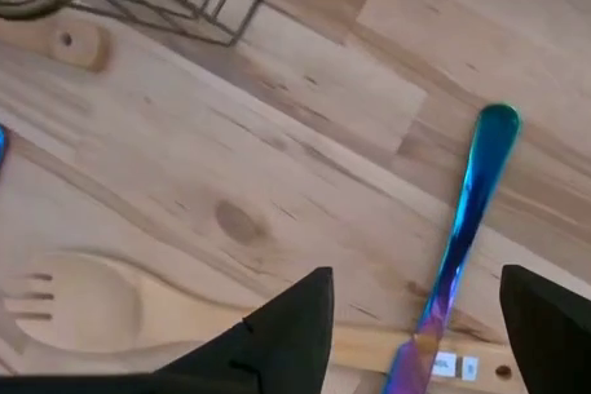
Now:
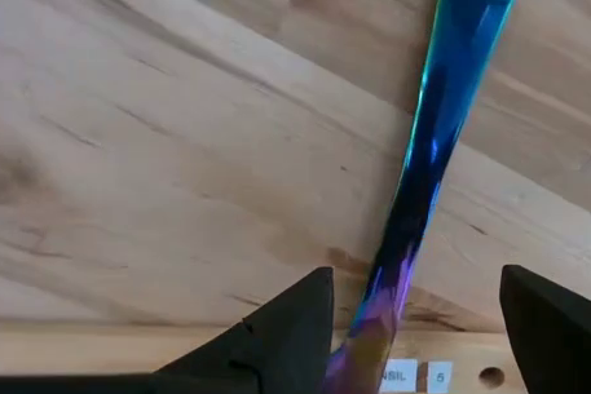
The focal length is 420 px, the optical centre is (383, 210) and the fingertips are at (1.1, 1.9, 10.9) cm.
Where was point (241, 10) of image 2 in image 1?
[372, 156]
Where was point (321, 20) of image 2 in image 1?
[412, 161]
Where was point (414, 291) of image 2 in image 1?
[457, 312]
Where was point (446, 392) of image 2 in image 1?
[474, 379]
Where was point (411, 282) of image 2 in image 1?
[453, 304]
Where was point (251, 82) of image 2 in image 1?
[374, 189]
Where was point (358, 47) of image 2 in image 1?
[430, 174]
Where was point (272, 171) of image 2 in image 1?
[380, 236]
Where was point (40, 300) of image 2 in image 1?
[252, 297]
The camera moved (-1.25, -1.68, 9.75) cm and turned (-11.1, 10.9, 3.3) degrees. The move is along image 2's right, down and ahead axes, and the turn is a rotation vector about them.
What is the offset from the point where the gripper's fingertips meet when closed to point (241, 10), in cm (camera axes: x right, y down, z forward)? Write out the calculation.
In image 1: (372, 156)
Lens distortion: small
Without the rotation = (372, 156) rotated by (11.1, -10.9, -3.3) degrees = (282, 71)
Parallax in y = 71 - 10 = 61 px
Pixels from centre = 71 - 210 = -139 px
Depth = (focal length * move down - pixels from centre * move ahead) / parallax = (420 * (-1.68) - (-139) * 9.75) / 61 = (-705.6 - (-1355.25)) / 61 = 649.65 / 61 = 10.7 cm
Right of the camera = (x - centre x) * depth / focal length = (241 - 383) * 10.7 / 420 = -3.6 cm
Down from the camera = (y - centre y) * depth / focal length = (10 - 210) * 10.7 / 420 = -5.1 cm
Offset = (right, down, depth) - fingertips = (-3.6, -5.1, 10.7) - (1.1, 1.9, 10.9) = (-4.7, -7.0, -0.2) cm
Would the fingertips close on that exact spot? no
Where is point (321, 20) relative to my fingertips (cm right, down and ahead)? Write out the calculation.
In image 1: (412, 161)
Lens distortion: small
Without the rotation = (412, 161) rotated by (11.1, -10.9, -3.3) degrees = (326, 75)
Parallax in y = 75 - 20 = 55 px
Pixels from centre = 75 - 210 = -135 px
Depth = (focal length * move down - pixels from centre * move ahead) / parallax = (420 * (-1.68) - (-135) * 9.75) / 55 = (-705.6 - (-1316.25)) / 55 = 610.65 / 55 = 11.1 cm
Right of the camera = (x - centre x) * depth / focal length = (321 - 383) * 11.1 / 420 = -1.6 cm
Down from the camera = (y - centre y) * depth / focal length = (20 - 210) * 11.1 / 420 = -5.0 cm
Offset = (right, down, depth) - fingertips = (-1.6, -5.0, 11.1) - (1.1, 1.9, 10.9) = (-2.7, -6.9, 0.2) cm
Would the fingertips close on that exact spot? no
